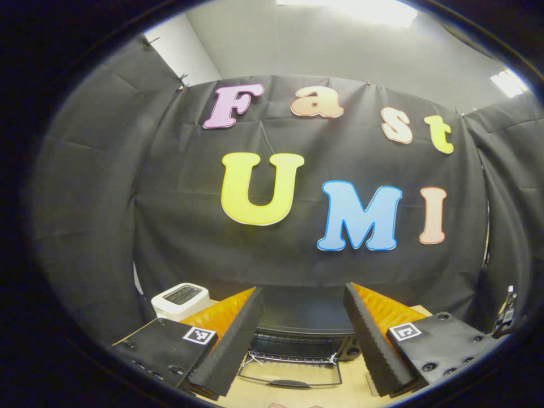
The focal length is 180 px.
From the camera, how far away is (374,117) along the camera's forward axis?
0.669 meters

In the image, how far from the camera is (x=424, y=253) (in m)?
0.588

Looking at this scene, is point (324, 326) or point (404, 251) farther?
point (404, 251)

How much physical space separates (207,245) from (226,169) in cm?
38.8

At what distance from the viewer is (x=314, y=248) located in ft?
2.255

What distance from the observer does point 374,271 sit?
635mm

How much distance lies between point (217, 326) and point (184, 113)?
1150 millimetres

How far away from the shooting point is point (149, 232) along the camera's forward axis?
81.2 cm

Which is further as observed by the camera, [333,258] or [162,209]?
[162,209]

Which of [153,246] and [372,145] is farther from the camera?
[153,246]

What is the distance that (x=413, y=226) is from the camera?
2.007 ft

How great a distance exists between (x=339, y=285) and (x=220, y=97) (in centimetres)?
123.7

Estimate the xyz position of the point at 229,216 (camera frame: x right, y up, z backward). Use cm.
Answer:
(-18.1, -5.7, -74.8)

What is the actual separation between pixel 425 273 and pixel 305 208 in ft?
2.331

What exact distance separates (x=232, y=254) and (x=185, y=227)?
0.270 m

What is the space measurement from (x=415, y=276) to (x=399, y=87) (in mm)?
1209

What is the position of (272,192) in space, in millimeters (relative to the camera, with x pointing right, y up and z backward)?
(3, 51, -735)

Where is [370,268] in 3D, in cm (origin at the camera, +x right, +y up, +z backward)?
(40.7, -31.2, -64.0)

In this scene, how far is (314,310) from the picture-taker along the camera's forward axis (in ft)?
1.464

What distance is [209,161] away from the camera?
0.788 meters

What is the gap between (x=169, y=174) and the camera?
816 mm
